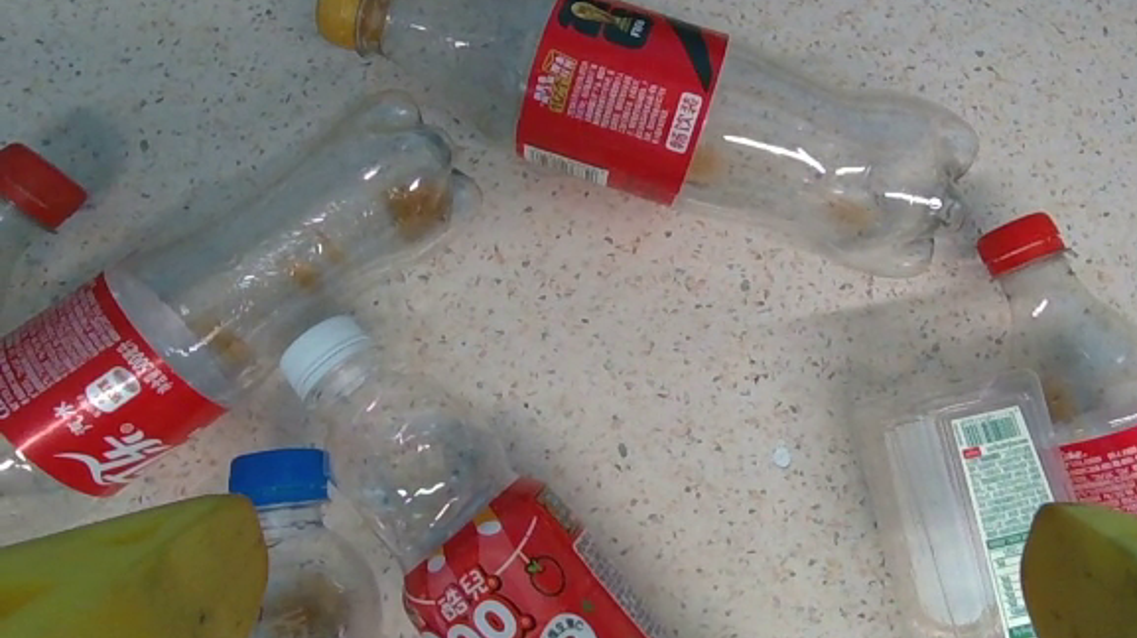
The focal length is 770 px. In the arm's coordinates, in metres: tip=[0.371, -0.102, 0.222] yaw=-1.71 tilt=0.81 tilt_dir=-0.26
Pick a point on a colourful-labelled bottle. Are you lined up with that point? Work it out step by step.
Colourful-labelled bottle: at (533, 619)
Spot straight below the gripper: (577, 528)
Error right in the picture: about -0.013 m
Error up in the picture: about -0.025 m
Picture right, in the arm's axes = (cos(yaw), sin(yaw)) = (cos(-1.71), sin(-1.71)) = (-0.139, -0.990)
Picture up, in the arm's axes = (-sin(yaw), cos(yaw)) = (0.990, -0.139)
Move = error right * picture right + error up * picture up = -0.013 * (-0.139, -0.990) + (-0.025) * (0.990, -0.139) = (-0.023, 0.016) m
Goal = tip + move = (0.371, -0.102) + (-0.023, 0.016) = (0.348, -0.086) m
Distance to move = sqrt((-0.023)^2 + 0.016^2) = 0.028 m
Lined up (within 0.02 m)? 0.028 >= 0.02, so no
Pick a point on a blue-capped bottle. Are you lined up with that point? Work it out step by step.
Blue-capped bottle: at (296, 637)
Spot straight below the gripper: (577, 528)
Error right in the picture: about -0.082 m
Error up in the picture: about -0.032 m
Picture right, in the arm's axes = (cos(yaw), sin(yaw)) = (cos(-1.71), sin(-1.71)) = (-0.139, -0.990)
Picture up, in the arm's axes = (-sin(yaw), cos(yaw)) = (0.990, -0.139)
Move = error right * picture right + error up * picture up = -0.082 * (-0.139, -0.990) + (-0.032) * (0.990, -0.139) = (-0.020, 0.086) m
Goal = tip + move = (0.371, -0.102) + (-0.020, 0.086) = (0.351, -0.016) m
Distance to move = sqrt((-0.020)^2 + 0.086^2) = 0.088 m
Lined up (within 0.02 m)? 0.088 >= 0.02, so no
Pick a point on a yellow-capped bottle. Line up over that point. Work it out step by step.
Yellow-capped bottle: at (653, 115)
Spot straight below the gripper: (577, 528)
Error right in the picture: about 0.021 m
Error up in the picture: about 0.138 m
Picture right, in the arm's axes = (cos(yaw), sin(yaw)) = (cos(-1.71), sin(-1.71)) = (-0.139, -0.990)
Picture up, in the arm's axes = (-sin(yaw), cos(yaw)) = (0.990, -0.139)
Move = error right * picture right + error up * picture up = 0.021 * (-0.139, -0.990) + 0.138 * (0.990, -0.139) = (0.134, -0.040) m
Goal = tip + move = (0.371, -0.102) + (0.134, -0.040) = (0.505, -0.142) m
Distance to move = sqrt(0.134^2 + (-0.040)^2) = 0.140 m
Lined up to begin with (within 0.02 m)? 0.140 >= 0.02, so no
